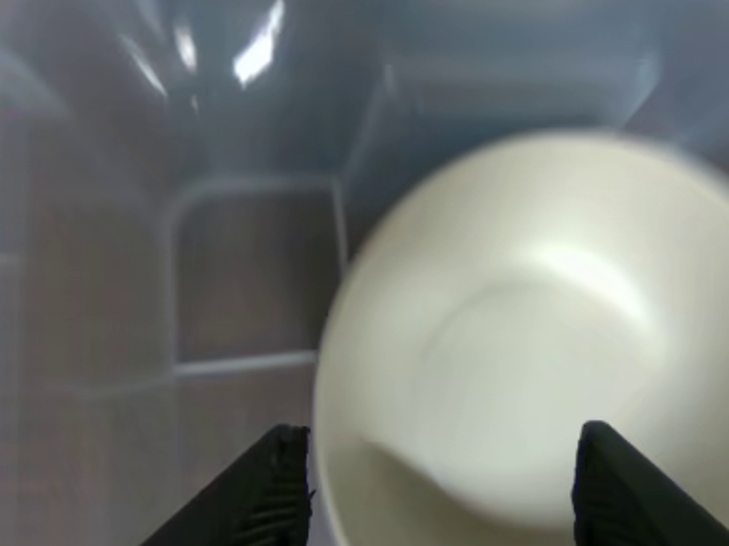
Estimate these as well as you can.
### For alignment with the container at pixel 223,75, is a rightward move of the end effector required? True or false?
False.

### What's the remaining forward stroke to the container at pixel 223,75? Report lengths in mm. Number only.
108

